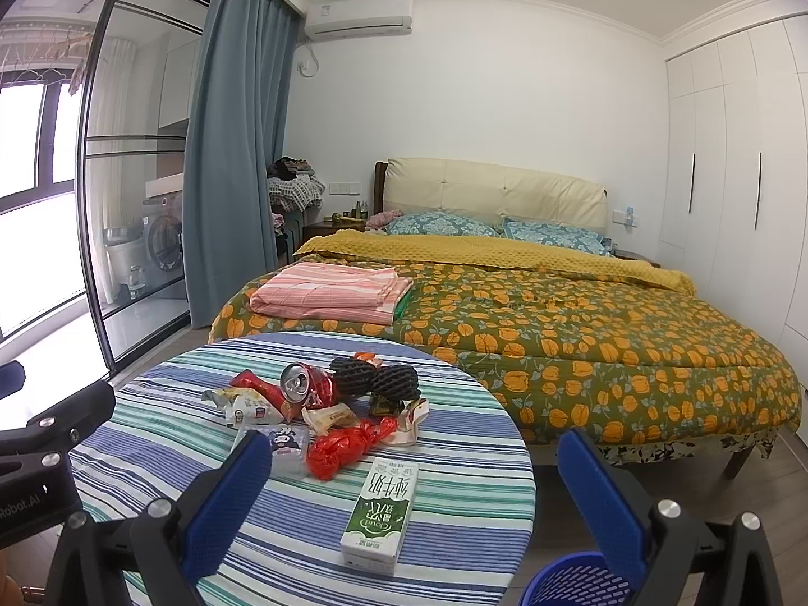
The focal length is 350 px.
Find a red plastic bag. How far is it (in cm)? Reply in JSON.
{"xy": [339, 449], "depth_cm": 37.2}
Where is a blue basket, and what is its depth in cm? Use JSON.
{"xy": [573, 598], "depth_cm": 48.7}
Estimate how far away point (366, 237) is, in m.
1.397
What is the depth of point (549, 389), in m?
0.647
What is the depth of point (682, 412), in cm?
59.4
